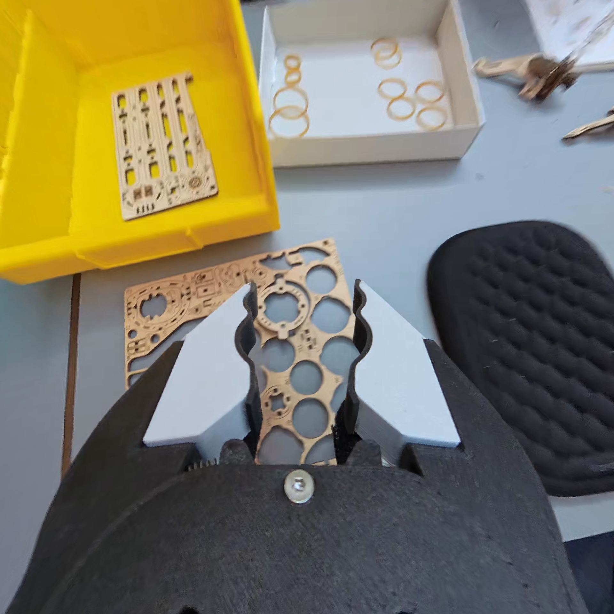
Operator: Am I right that pixel [209, 186] is closer to the camera than pixel [530, 301], or not?
A. Yes
B. No
Robot: B
Operator: Length of the straight line joining pixel [564, 509] and pixel [209, 186]?
A. 123.4 cm
B. 66.2 cm
C. 230.0 cm
D. 35.5 cm
Robot: D
Operator: Identify whichever of pixel [70, 545] and pixel [564, 509] lies farther from the camera.
A. pixel [564, 509]
B. pixel [70, 545]
Robot: A
Operator: Pixel [75, 239] — depth?
A. 40.1 cm
B. 60.5 cm
C. 26.6 cm
D. 17.6 cm
Robot: D
Operator: Depth comparison between pixel [298, 433] and pixel [477, 397]: which is farther?
A. pixel [298, 433]
B. pixel [477, 397]
Robot: A
Operator: Calculate the distance from pixel [477, 397] to pixel [298, 433].
A. 19.9 cm
B. 13.6 cm
Robot: B
